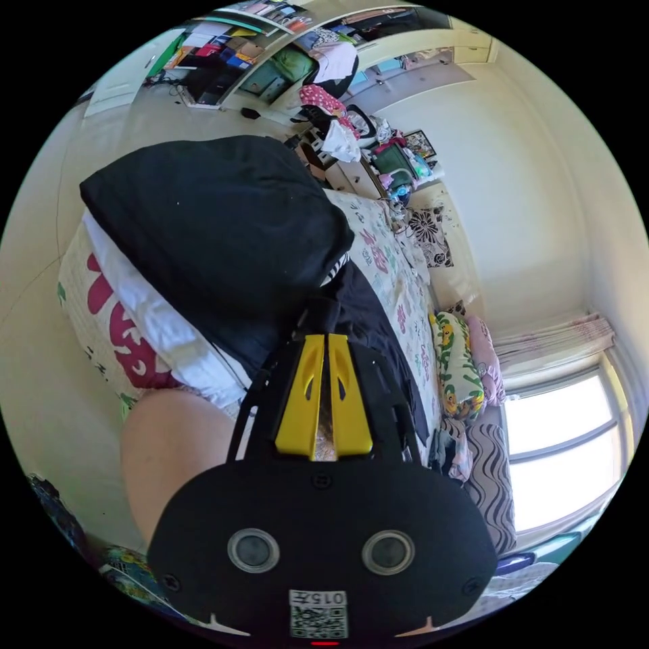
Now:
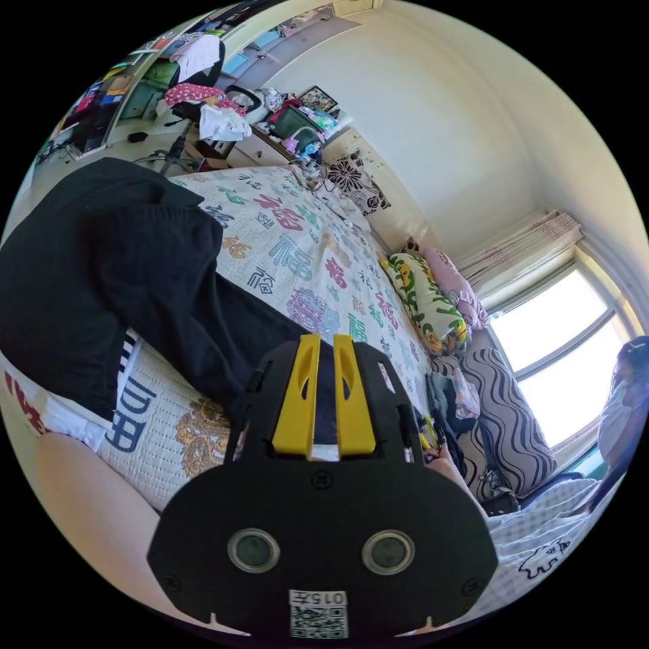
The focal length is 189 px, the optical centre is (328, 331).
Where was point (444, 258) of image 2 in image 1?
[484, 330]
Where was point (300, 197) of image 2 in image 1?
[387, 237]
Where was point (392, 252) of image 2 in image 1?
[440, 309]
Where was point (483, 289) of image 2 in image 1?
[509, 369]
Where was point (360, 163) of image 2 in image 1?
[440, 219]
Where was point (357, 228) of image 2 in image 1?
[419, 278]
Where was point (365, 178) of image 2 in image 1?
[439, 234]
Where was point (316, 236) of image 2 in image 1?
[393, 280]
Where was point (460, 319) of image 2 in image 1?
[480, 390]
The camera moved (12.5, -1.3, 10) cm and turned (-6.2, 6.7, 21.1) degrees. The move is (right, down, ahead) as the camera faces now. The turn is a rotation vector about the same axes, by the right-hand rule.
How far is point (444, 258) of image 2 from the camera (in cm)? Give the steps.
In image 1: (484, 330)
Lens distortion: too large to triangulate
Depth by eye ≈ 131.9 cm
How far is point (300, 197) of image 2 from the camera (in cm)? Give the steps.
In image 1: (387, 237)
Lens distortion: too large to triangulate
Depth by eye ≈ 76.5 cm
